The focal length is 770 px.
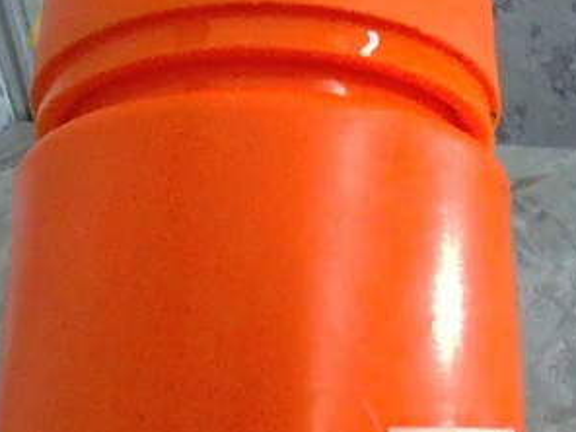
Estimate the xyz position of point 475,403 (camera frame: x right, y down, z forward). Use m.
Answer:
(0.015, 0.015, 0.062)

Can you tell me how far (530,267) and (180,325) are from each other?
17.11 inches

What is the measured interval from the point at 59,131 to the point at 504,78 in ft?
2.002

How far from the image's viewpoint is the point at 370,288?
5.9cm

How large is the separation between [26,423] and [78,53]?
34 millimetres

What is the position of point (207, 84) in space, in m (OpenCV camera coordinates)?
(-0.007, -0.011, 0.065)

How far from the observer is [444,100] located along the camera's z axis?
0.073m

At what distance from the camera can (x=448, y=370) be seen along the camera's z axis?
0.199ft

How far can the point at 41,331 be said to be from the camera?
62 mm

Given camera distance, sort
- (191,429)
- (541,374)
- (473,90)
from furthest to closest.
(541,374) > (473,90) > (191,429)

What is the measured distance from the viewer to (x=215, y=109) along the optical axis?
0.201 ft

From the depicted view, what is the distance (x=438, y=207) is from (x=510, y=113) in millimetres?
615

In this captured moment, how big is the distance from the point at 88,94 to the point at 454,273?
0.037 meters

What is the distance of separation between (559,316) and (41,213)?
402mm

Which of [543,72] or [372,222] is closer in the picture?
[372,222]

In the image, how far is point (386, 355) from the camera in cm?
5.8

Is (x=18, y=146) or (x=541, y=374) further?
(x=18, y=146)

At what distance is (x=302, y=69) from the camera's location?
0.066 m

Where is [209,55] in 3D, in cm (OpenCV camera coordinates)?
(-0.7, -1.3, 6.5)

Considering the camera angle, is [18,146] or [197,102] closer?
[197,102]

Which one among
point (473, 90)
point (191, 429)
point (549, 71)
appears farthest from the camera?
point (549, 71)

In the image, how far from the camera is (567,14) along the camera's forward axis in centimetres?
59.9

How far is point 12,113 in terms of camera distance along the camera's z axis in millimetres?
724
